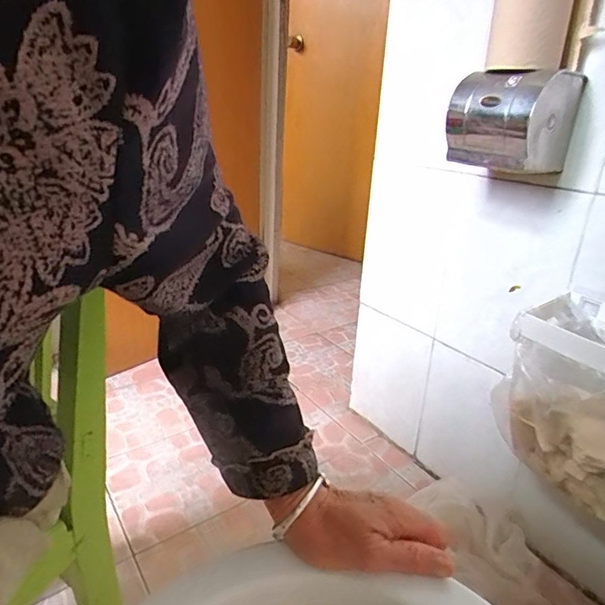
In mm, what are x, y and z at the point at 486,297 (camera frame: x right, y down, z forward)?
(308, -9, 764)

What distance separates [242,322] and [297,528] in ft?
0.533

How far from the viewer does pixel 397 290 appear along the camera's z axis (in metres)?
0.916

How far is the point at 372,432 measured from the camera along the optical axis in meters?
1.030

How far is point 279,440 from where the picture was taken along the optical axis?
0.360 m

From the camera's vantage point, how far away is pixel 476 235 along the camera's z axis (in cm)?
76.9

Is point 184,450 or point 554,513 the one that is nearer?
point 554,513

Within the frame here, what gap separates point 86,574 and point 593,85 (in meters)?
0.889

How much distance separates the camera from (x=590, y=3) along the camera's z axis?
55.7 centimetres

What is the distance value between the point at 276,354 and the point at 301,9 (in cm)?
194.3

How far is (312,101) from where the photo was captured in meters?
1.972

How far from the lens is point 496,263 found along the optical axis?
739 millimetres

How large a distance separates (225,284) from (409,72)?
631mm

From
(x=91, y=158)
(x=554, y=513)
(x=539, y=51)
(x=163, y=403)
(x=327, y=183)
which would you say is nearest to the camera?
(x=91, y=158)

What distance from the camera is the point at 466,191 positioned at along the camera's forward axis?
77.1 centimetres

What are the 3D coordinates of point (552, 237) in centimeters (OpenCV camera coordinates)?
(36.5, -9.4, 66.2)

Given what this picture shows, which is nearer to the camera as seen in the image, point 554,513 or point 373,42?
point 554,513

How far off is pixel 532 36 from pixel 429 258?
0.383 metres

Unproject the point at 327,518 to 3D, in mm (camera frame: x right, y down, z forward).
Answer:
(19, 164, 352)

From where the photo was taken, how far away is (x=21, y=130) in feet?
0.543

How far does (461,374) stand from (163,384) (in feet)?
2.372

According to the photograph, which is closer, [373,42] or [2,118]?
[2,118]

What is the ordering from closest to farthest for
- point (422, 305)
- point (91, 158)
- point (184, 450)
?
point (91, 158)
point (422, 305)
point (184, 450)
